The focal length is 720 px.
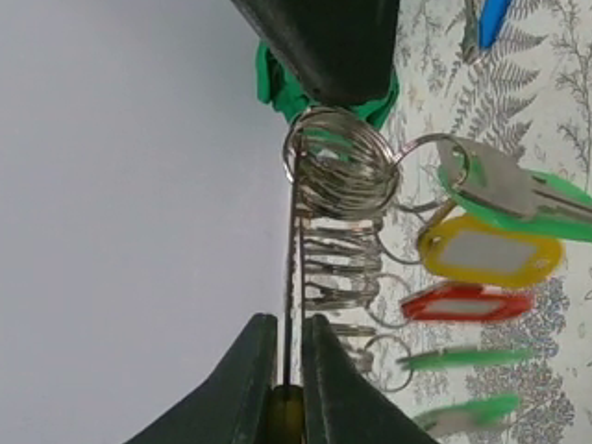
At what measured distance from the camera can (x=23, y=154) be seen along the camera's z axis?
698mm

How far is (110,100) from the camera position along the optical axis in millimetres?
732

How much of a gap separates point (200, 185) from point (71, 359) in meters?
0.22

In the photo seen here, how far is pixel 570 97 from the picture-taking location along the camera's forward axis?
344 millimetres

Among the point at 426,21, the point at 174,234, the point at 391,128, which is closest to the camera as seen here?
the point at 426,21

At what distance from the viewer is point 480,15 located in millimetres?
424

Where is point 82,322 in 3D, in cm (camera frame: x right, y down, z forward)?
(-20.7, 9.8, 70.0)

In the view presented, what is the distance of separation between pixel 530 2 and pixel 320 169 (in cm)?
28.7

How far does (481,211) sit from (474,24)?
31.0 centimetres

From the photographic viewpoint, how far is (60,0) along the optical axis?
0.73 m

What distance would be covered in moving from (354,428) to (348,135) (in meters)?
0.07

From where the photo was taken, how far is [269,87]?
0.68m

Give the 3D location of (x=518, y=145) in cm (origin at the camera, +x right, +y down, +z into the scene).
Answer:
(11.8, -4.1, 38.0)

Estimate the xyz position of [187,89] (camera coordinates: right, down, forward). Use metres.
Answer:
(-0.113, -0.139, 0.761)

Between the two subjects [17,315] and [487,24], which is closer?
[487,24]

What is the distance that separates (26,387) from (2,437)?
0.05 meters

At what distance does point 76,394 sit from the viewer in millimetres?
691

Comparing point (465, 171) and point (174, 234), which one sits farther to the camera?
point (174, 234)

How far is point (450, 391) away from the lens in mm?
416

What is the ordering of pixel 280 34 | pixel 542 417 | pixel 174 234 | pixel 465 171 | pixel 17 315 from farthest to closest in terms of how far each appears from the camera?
1. pixel 174 234
2. pixel 17 315
3. pixel 542 417
4. pixel 465 171
5. pixel 280 34

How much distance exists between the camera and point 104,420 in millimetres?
698

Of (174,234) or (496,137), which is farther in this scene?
(174,234)

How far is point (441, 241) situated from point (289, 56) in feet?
0.20
